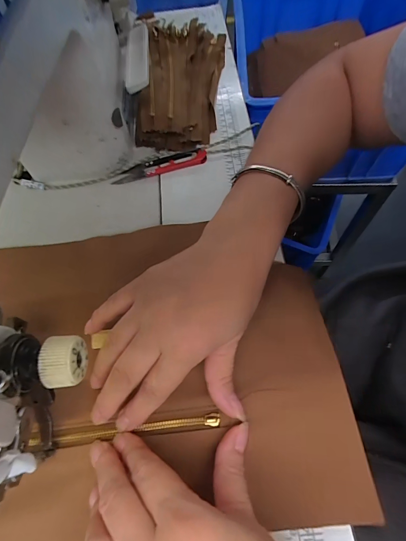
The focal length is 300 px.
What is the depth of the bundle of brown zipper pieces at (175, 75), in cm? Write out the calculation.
Opposite edges: (191, 20), (185, 149)
Physical size ≈ 16.9 cm
Apparent size = √((191 − 185)² + (149 − 20)²) = 129 px
Depth = focal length × physical size ÷ apparent size = 300 × 16.9 ÷ 129 = 39.3 cm
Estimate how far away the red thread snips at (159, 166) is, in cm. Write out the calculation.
Opposite edges: (111, 182), (206, 156)
Physical size ≈ 10.9 cm
Apparent size = √((206 − 111)² + (182 − 156)²) = 98 px
Depth = focal length × physical size ÷ apparent size = 300 × 10.9 ÷ 98 = 33.4 cm
